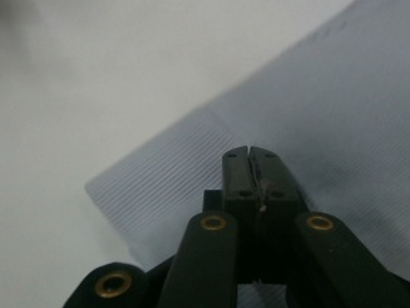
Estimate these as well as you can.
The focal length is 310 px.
<question>Ranking the spot at pixel 276,56 and the spot at pixel 403,92 by distance from the camera, which comes out farther?</question>
<answer>spot at pixel 276,56</answer>
<question>How far is the spot at pixel 265,159 from the spot at pixel 244,287 (cm)? Digits only.</question>
<answer>3.9</answer>
<question>please estimate depth for the spot at pixel 244,287
In cm, please. Digits only.</question>
<answer>8.9</answer>
<question>Please tell me whether the spot at pixel 266,123 or the spot at pixel 401,234 is farther from the camera.</question>
<answer>spot at pixel 266,123</answer>
<question>Distance of the spot at pixel 276,56 relative to the spot at pixel 124,37 (cm)? Digits only.</question>
<answer>9.4</answer>
<question>From this vantage point, how far off is the spot at pixel 124,37 (cm)? Digits only.</question>
<answer>19.4</answer>
<question>How far from the camera would you say the spot at pixel 265,159 is (cm)? Digits only.</question>
<answer>9.9</answer>
